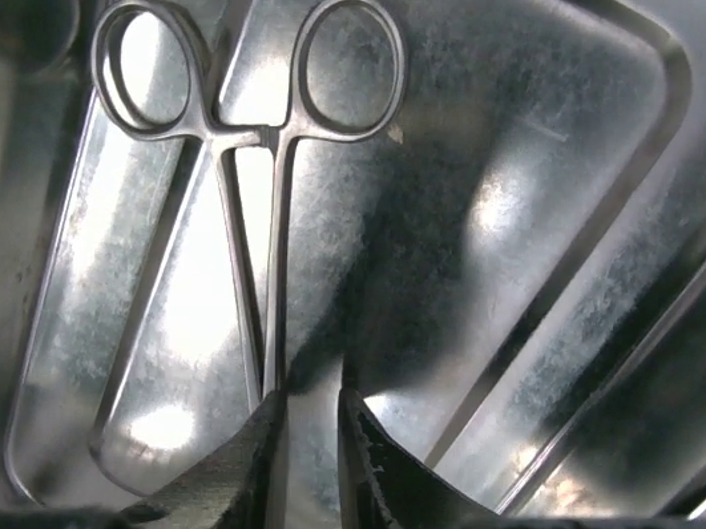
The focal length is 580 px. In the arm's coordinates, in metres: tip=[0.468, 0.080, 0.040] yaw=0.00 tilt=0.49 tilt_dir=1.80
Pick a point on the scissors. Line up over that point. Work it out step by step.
Scissors: pixel (197, 124)
Going straight down, the gripper lands at: (317, 383)
Error right in the image: about -0.027 m
Error up in the image: about 0.067 m
Image right, in the arm's axes = (cos(yaw), sin(yaw)) = (cos(0.00), sin(0.00)) = (1.000, 0.000)
Image up, in the arm's axes = (-sin(yaw), cos(yaw)) = (0.000, 1.000)
Move = error right * image right + error up * image up = -0.027 * (1.000, 0.000) + 0.067 * (0.000, 1.000) = (-0.027, 0.067) m
Target = tip + move = (0.468, 0.080) + (-0.027, 0.067) = (0.441, 0.147) m
Length of the move = sqrt((-0.027)^2 + 0.067^2) = 0.072 m
Lined up to begin with (within 0.02 m)? 0.072 >= 0.02, so no
